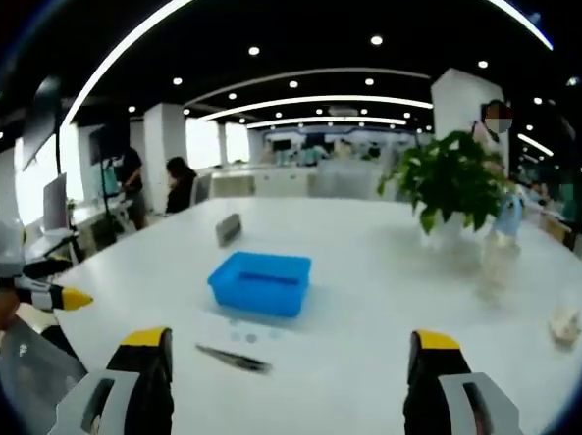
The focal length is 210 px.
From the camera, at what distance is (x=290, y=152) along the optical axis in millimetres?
5490

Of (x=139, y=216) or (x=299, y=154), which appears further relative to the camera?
(x=299, y=154)

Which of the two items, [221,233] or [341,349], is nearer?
[341,349]

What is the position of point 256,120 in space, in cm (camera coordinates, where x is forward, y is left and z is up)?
(542.1, 96.2, 278.7)

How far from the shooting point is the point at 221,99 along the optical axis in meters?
4.505

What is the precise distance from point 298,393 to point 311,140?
5.656 meters

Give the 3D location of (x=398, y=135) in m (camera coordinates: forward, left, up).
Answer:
(4.942, -2.990, 2.325)

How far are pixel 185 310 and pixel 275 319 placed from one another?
0.572 feet

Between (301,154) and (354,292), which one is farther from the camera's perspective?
(301,154)

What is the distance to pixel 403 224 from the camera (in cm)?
69.3

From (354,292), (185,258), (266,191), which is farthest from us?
(266,191)

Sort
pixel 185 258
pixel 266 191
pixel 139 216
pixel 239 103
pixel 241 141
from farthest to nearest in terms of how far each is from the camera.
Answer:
pixel 241 141, pixel 239 103, pixel 266 191, pixel 139 216, pixel 185 258

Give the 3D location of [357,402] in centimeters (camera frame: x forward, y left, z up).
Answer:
(15.8, -7.8, -20.9)

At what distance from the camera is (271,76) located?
10.993 feet

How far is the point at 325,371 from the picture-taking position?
209mm

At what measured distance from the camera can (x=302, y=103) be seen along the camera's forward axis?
489.6 centimetres

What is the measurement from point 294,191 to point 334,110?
344.4 centimetres

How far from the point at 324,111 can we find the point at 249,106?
198.4 cm

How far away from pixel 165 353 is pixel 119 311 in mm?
395

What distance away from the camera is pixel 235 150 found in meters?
5.651

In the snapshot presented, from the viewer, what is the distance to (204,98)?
3.947 m

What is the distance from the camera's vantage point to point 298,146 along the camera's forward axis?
17.787 feet

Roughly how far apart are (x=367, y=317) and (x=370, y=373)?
110mm
